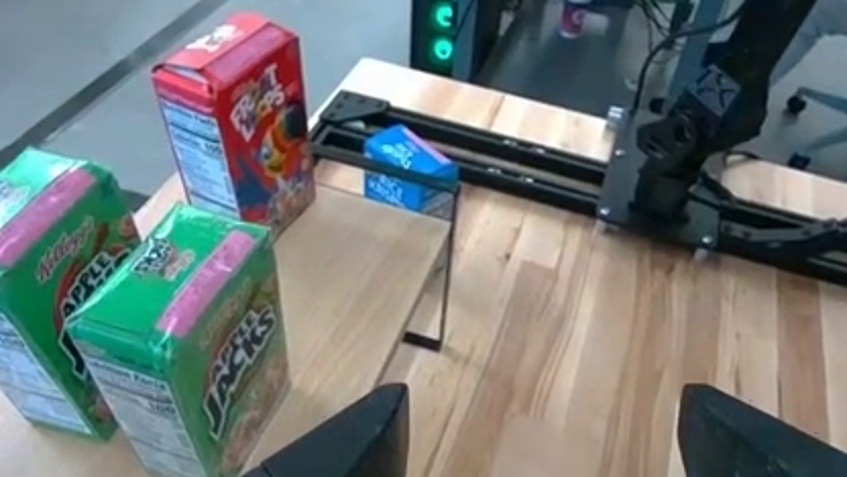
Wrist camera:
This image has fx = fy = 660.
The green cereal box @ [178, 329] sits 6.9 in from the gripper's fingertips.
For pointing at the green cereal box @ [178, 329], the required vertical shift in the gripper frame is down.
